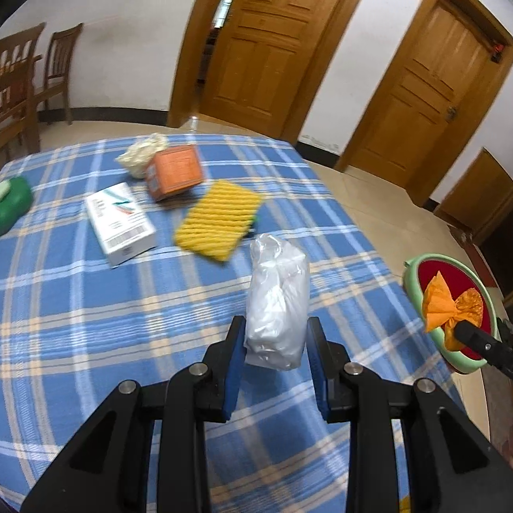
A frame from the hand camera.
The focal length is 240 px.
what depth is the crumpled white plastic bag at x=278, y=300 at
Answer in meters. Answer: 0.116
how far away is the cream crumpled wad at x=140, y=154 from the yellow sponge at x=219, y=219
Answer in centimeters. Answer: 13.0
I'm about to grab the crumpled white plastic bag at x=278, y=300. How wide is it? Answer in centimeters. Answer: 3.2
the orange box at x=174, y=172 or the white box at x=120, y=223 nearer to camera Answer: white box
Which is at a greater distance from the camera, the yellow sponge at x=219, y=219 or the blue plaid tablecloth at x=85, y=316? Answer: yellow sponge
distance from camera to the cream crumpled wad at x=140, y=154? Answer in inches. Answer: 8.8
